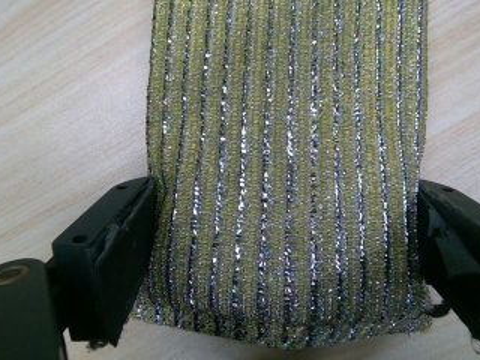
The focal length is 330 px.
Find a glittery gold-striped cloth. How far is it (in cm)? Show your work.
Location: (288, 83)
Edges: (155, 174), (417, 174)
Apparent size = 417 - 155 = 262 px
Actual size: about 7.3 cm
Depth = focal length * actual size / apparent size = 330 * 7.3 / 262 = 9.2 cm
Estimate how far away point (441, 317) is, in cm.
9.2
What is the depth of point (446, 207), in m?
0.076
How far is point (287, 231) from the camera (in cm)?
8.7
